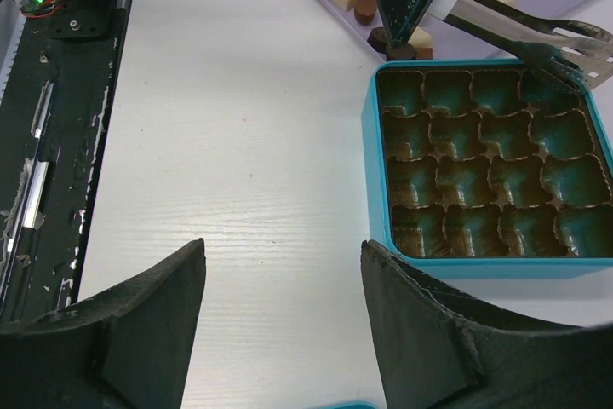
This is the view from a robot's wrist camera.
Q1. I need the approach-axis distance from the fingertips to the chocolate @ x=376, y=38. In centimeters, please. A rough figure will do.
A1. Approximately 30 cm

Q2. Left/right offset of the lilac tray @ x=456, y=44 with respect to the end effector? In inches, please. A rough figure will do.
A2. 7 in right

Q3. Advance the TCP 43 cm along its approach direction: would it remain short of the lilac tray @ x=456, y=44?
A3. No

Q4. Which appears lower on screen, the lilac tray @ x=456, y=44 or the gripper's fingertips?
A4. The gripper's fingertips

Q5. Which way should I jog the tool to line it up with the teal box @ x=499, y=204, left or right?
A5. Right

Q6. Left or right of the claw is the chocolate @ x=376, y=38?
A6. Right

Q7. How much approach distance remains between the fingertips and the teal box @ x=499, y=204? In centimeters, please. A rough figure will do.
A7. Approximately 10 cm

